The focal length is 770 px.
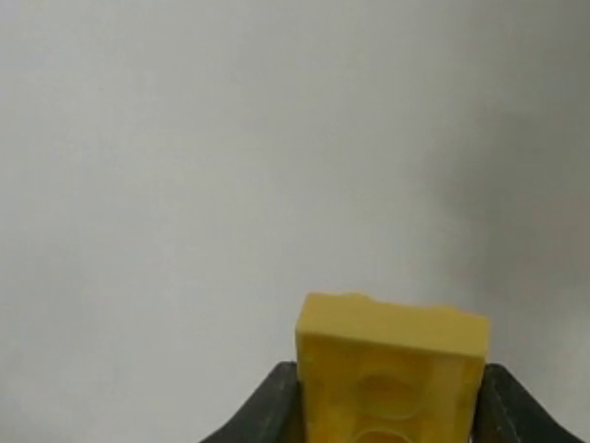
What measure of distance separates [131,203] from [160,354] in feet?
0.254

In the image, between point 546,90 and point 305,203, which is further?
point 305,203

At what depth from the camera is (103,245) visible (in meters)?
0.331

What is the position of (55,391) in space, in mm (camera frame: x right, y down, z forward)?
(-129, 93, 432)

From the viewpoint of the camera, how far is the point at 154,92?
265mm

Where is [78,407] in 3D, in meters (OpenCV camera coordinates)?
(-0.115, 0.100, 0.424)

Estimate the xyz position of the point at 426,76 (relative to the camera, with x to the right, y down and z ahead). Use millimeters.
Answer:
(34, -37, 196)

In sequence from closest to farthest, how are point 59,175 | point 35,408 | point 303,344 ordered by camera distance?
point 303,344 → point 59,175 → point 35,408

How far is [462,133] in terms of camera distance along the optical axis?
197 millimetres

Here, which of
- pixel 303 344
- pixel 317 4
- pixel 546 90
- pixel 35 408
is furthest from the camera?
pixel 35 408

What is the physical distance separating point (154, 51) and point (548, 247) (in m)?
0.140

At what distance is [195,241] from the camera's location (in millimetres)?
290

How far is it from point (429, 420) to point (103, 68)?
189mm

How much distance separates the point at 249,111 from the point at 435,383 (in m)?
0.136

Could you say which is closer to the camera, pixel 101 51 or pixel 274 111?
pixel 274 111

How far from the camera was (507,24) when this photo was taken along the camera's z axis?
176 millimetres

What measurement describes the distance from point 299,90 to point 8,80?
14.3cm

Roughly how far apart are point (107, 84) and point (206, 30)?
2.24 inches

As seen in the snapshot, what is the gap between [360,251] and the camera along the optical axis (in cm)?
24.0

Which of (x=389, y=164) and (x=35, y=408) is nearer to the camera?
(x=389, y=164)

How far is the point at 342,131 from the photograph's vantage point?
0.222 metres

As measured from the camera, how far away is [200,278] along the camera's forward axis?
0.299m

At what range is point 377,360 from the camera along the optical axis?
0.412 ft
